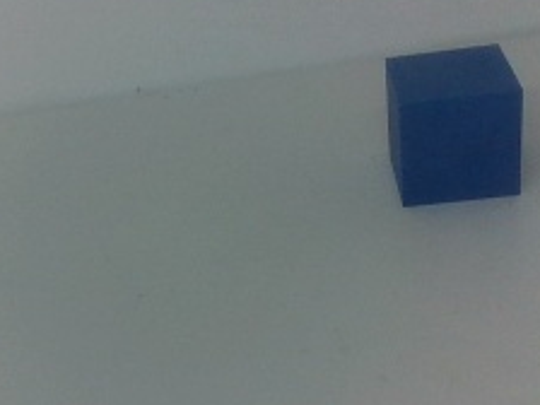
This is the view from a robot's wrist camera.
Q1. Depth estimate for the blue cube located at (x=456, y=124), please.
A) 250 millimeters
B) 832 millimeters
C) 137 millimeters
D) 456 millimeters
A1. D) 456 millimeters

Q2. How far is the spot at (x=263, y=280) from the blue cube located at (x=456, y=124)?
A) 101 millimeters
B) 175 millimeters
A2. A) 101 millimeters

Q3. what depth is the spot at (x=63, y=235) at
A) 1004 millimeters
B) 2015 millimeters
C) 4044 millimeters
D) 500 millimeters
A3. D) 500 millimeters

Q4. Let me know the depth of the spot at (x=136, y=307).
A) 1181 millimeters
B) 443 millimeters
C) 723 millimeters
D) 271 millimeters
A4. B) 443 millimeters

